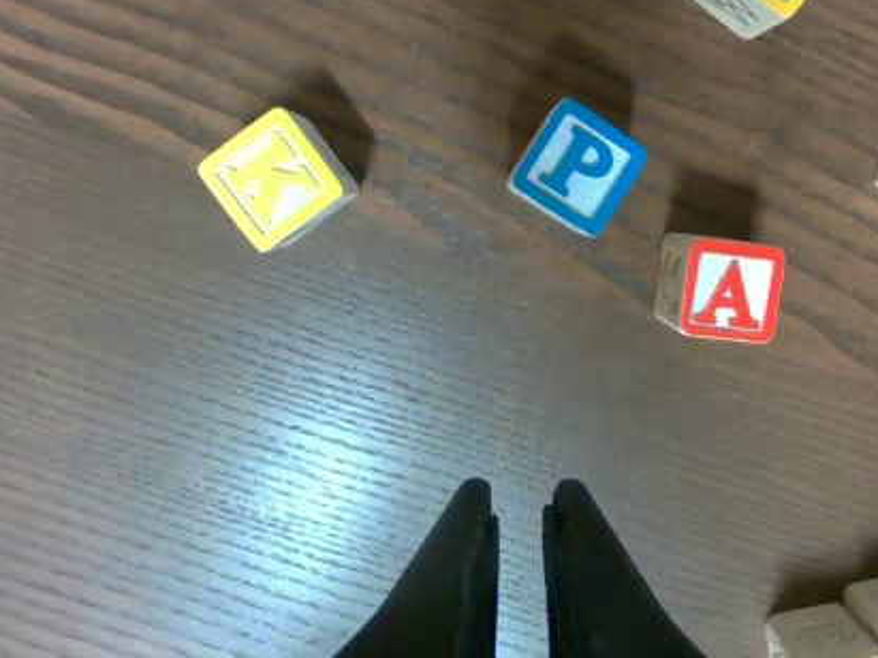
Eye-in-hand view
Operator: is the yellow cube located at (276, 178) less than 6 cm across
Robot: Yep.
Operator: Does the blue-lettered cube located at (579, 167) measure over 1.9 cm across?
Robot: Yep.
Operator: left or right: which way does the blue-lettered cube located at (579, 167) go to reach the yellow cube located at (276, 178)?
Robot: left
